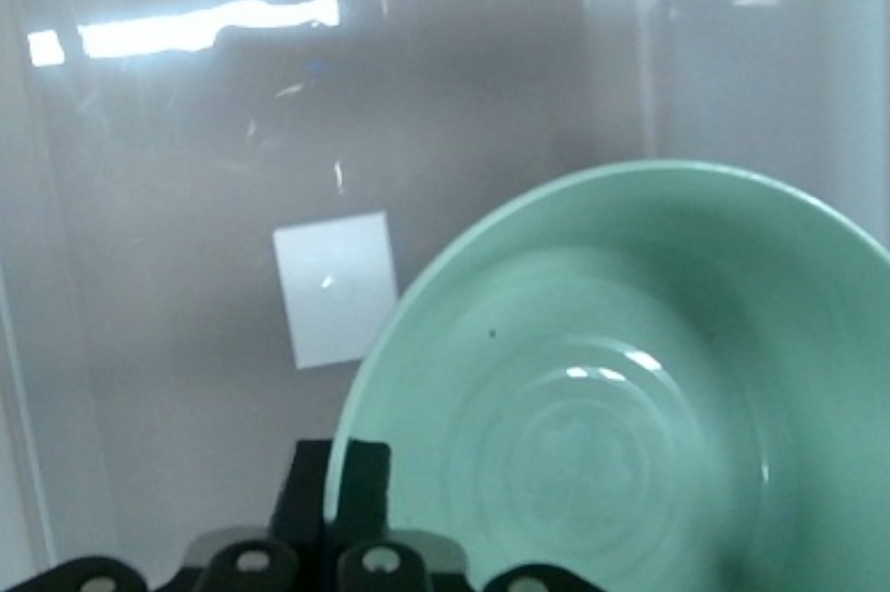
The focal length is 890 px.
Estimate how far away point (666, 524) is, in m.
0.191
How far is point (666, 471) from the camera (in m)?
0.191
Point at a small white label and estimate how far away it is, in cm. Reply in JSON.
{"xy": [336, 292], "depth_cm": 28.5}
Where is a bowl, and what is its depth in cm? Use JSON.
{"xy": [686, 432], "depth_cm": 19.1}
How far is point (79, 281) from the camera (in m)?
0.279
